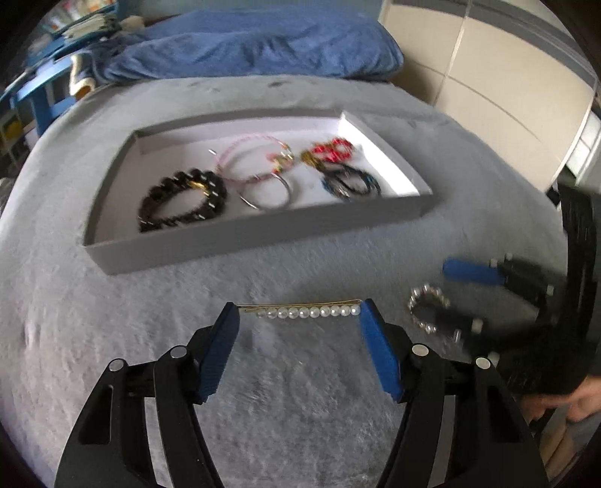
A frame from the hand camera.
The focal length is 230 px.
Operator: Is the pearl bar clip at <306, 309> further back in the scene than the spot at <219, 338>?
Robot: Yes
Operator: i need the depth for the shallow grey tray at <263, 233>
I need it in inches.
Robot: 6.1 inches
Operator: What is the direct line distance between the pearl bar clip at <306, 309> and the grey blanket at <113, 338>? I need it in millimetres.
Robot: 128 millimetres
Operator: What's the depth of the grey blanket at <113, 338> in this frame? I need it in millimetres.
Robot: 105 millimetres
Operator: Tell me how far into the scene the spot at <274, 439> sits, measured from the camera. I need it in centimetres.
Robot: 9.0 centimetres
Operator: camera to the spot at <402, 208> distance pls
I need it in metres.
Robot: 0.189 metres
